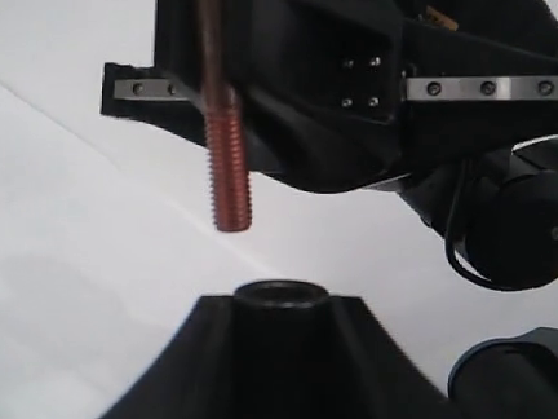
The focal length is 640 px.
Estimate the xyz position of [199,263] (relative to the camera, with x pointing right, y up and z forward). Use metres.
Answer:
(-0.080, -0.054, 0.645)

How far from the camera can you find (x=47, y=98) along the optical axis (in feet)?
2.466

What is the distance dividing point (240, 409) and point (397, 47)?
10.2 cm

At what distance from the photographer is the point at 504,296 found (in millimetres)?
707

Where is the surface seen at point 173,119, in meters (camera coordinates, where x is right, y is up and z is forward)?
(-0.034, 0.029, 0.206)

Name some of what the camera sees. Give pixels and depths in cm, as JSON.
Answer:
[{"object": "black sleeve", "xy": [280, 383], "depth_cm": 10.7}]

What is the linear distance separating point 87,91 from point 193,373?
704 millimetres

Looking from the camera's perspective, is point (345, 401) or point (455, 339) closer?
point (345, 401)

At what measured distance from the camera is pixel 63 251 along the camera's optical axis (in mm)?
517

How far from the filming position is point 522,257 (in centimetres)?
25.8

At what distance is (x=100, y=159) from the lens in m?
0.738

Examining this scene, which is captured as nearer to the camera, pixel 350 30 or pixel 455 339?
pixel 350 30

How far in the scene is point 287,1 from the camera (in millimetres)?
139

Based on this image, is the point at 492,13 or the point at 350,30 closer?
the point at 350,30

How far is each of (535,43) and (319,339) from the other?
14.8 cm

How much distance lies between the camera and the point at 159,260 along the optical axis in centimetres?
60.0

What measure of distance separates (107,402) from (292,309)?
0.324 meters

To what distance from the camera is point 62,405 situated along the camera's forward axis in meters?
0.372
